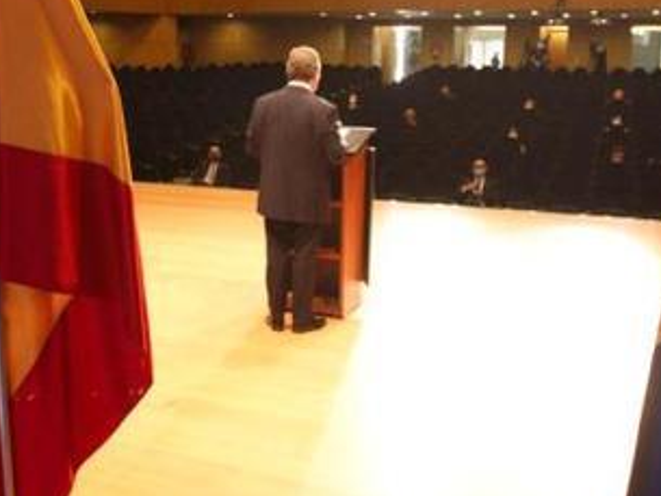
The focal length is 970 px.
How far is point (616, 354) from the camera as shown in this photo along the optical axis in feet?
16.1

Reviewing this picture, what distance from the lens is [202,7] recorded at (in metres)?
17.3

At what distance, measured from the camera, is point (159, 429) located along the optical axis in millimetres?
3684

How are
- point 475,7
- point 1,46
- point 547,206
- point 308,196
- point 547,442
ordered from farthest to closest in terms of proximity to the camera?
1. point 475,7
2. point 547,206
3. point 308,196
4. point 547,442
5. point 1,46

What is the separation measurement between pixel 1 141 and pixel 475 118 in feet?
31.0

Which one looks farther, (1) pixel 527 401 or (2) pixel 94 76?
(1) pixel 527 401

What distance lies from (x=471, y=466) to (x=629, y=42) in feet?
48.9

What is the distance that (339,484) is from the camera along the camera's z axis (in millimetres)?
3308

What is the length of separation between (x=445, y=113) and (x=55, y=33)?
30.7 feet

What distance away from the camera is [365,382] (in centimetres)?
432

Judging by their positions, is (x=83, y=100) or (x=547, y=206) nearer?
(x=83, y=100)

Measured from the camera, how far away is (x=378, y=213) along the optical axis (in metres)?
8.75

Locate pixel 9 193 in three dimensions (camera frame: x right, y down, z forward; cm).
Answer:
(-53, -9, 157)

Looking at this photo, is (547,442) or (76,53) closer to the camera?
(76,53)

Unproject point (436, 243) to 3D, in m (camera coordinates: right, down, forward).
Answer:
(0.78, -0.04, 7.46)

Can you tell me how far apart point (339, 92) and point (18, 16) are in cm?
1045

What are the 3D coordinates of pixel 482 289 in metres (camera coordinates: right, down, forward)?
(0.91, 0.24, 6.11)

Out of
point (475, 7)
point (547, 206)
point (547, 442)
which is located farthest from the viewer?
point (475, 7)

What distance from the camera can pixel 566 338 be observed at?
5136 millimetres

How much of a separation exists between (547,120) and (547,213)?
4.58 feet

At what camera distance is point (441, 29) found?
18200 millimetres

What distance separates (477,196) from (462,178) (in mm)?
487

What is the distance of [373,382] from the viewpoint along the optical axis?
4.33 metres
